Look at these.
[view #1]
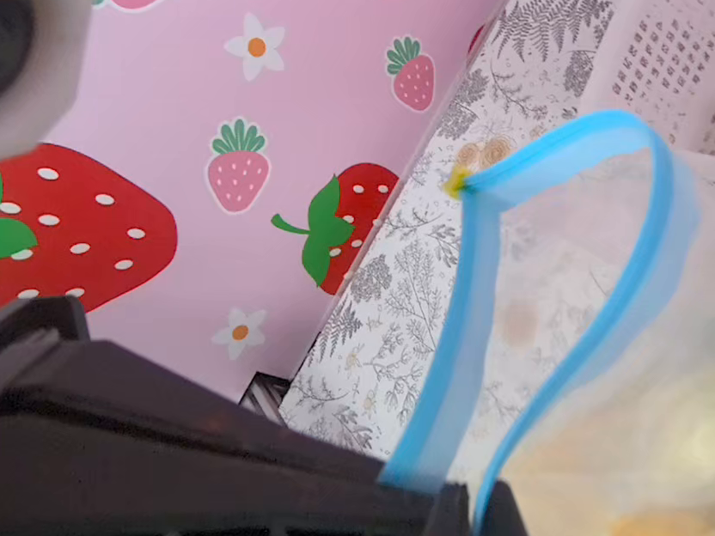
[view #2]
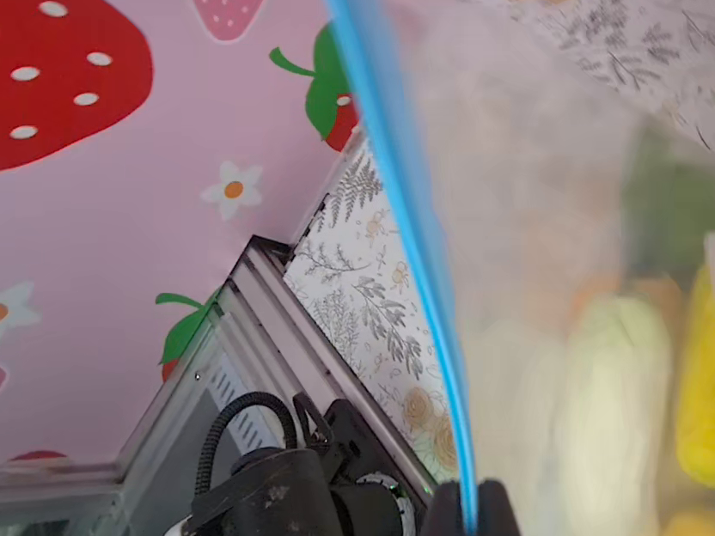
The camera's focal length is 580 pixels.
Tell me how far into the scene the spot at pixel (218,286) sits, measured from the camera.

66.7 cm.

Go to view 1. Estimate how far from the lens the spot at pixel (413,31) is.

69.1 cm.

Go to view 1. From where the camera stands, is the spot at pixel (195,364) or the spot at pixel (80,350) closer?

The spot at pixel (80,350).

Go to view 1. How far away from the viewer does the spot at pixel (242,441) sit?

11.0 cm.

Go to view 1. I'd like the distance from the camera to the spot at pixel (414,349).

59.0 cm.

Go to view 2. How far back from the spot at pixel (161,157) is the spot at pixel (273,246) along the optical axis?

10.5 cm.

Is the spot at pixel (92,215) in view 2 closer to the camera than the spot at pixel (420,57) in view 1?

Yes.

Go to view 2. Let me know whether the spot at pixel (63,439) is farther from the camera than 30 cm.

Yes.

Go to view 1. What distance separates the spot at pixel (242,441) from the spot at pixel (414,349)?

49.0 cm.

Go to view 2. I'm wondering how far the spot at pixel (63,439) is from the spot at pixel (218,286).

19.8 cm.

